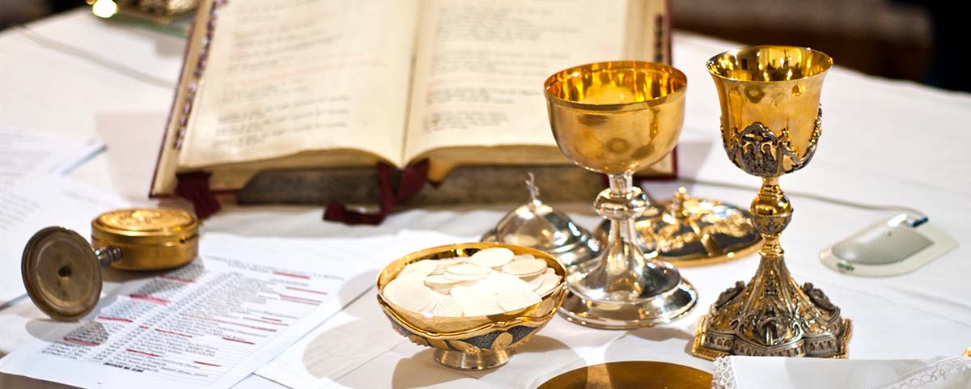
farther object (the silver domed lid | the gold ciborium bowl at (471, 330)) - The silver domed lid.
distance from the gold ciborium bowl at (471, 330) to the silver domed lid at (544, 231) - 0.7 ft.
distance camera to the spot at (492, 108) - 4.6 ft.
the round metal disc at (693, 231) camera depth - 4.2 ft.
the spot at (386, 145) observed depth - 4.6 ft.
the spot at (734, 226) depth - 4.3 ft.
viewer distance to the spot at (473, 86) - 4.7 ft.
